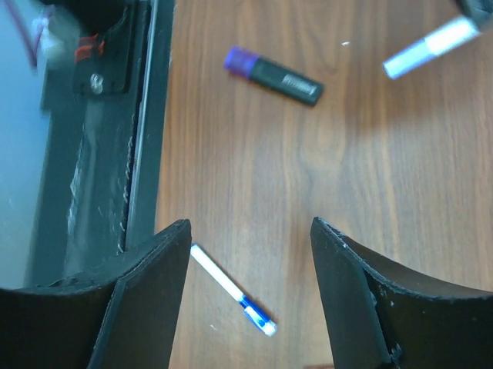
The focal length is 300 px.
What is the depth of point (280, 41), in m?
0.32
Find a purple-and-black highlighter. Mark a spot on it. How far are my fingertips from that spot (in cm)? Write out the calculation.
Where the fingertips would meet: at (249, 225), depth ≈ 14.9 cm
Purple-and-black highlighter: at (242, 61), depth ≈ 30.9 cm
Ahead = object depth - fingertip depth = 30.9 - 14.9 = 16.0 cm
Right of the fingertips ≈ -0.9 cm
Down from the fingertips ≈ -14.8 cm
Straight-line distance = sqrt(ahead^2 + right^2 + down^2) = sqrt(16.0^2 + (-0.9)^2 + (-14.8)^2) = 21.8 cm
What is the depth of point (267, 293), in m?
0.28
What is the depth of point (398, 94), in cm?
28.8
